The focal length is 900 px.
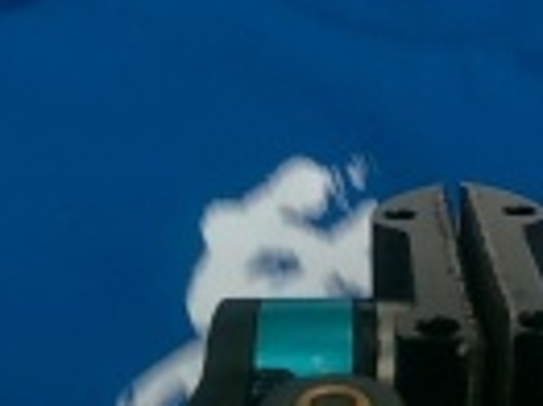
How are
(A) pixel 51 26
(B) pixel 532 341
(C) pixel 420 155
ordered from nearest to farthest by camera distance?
(B) pixel 532 341
(C) pixel 420 155
(A) pixel 51 26

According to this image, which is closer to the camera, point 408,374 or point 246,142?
point 408,374

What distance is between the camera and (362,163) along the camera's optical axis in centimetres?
20.9

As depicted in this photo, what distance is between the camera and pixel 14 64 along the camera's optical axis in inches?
9.37

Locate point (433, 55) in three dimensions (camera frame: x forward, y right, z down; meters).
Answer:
(0.217, 0.039, -0.035)

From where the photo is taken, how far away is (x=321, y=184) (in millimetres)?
208

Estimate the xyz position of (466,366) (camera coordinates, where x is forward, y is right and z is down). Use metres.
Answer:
(0.085, 0.019, 0.016)

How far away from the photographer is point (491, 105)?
20.8 cm

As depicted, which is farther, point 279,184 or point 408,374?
point 279,184

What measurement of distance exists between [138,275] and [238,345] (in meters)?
0.114

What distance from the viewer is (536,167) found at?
199 mm

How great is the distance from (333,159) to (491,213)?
10.4 centimetres

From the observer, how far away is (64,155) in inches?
8.79

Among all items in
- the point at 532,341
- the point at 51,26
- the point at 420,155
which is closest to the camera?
the point at 532,341

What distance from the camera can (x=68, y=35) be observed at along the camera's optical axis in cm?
23.9

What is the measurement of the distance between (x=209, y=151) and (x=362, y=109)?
1.48 inches

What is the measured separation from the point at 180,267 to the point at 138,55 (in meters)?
0.060

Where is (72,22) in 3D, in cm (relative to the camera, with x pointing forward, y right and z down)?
(24.1, -5.0, -4.6)

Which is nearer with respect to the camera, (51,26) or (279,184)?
(279,184)

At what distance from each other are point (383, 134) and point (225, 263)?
0.156 ft

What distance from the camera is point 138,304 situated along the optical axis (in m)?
0.202

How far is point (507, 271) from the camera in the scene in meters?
0.093
